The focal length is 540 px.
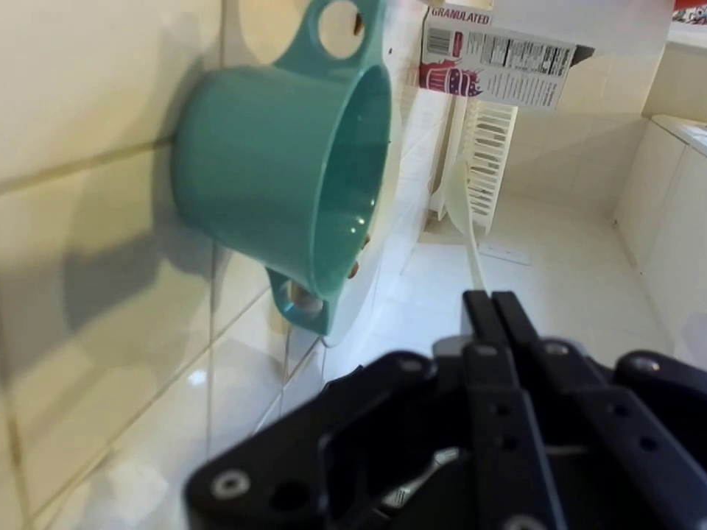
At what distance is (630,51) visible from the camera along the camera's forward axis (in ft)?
1.192

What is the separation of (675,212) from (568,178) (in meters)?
0.511

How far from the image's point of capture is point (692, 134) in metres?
1.074

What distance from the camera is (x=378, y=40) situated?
0.198 meters

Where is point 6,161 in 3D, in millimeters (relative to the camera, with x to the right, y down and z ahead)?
(-84, -25, 139)

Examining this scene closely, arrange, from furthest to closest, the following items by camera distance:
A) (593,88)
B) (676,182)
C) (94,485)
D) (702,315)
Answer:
(593,88) → (676,182) → (702,315) → (94,485)

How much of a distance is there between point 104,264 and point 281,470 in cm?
12.3

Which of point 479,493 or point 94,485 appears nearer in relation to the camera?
point 479,493

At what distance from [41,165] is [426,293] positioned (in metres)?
0.835

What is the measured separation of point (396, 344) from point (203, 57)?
631 millimetres

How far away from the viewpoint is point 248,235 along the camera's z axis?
19.9 cm

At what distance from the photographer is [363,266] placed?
0.532 m

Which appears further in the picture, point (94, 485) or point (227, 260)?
point (227, 260)

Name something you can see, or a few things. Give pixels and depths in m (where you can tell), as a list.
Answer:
- teal two-handled cup [252, 162]: 0.185 m
- pale spoon [460, 196]

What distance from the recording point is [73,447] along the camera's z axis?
0.642 feet

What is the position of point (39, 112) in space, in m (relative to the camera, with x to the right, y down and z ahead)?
(-0.080, -0.039, 0.144)

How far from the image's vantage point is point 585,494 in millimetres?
83

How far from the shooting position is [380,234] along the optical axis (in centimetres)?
56.3
